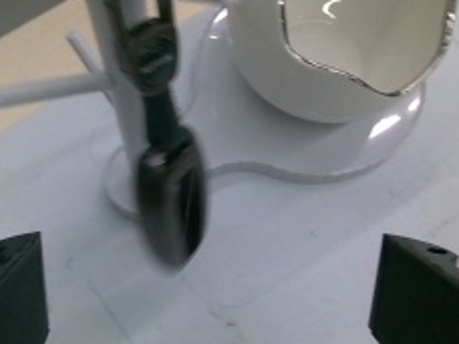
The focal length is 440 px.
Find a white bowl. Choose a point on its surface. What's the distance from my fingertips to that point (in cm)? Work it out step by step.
Where the fingertips would meet: pixel (204, 266), depth ~ 11.4 cm
White bowl: pixel (335, 55), depth ~ 31.4 cm
Forward = object depth - fingertip depth = 31.4 - 11.4 = 20.0 cm
Right of the fingertips ~ 11.2 cm
Down from the fingertips ~ -13.9 cm
Total distance = sqrt(forward**2 + right**2 + down**2) = sqrt(20.0**2 + 11.2**2 + (-13.9)**2) = 26.8 cm
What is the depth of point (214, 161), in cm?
29.8
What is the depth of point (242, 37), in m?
0.259
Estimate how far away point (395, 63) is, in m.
0.285
